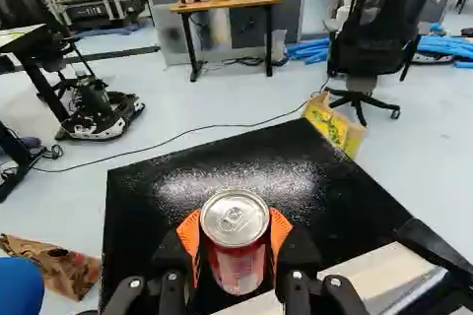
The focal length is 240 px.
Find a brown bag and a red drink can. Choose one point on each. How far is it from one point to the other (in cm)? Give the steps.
Brown bag: at (69, 272), depth ≈ 98.1 cm
Red drink can: at (236, 216), depth ≈ 18.1 cm
Difference in the image plane ≈ 77.9 cm
Depth difference = 98.1 - 18.1 = 80.0 cm
Straight-line distance = √(difference in the image plane² + depth difference²) = √(77.9² + 80.0²) = 111.7 cm
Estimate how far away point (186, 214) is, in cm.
40.0
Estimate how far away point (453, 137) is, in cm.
167.8
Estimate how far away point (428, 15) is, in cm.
264.3
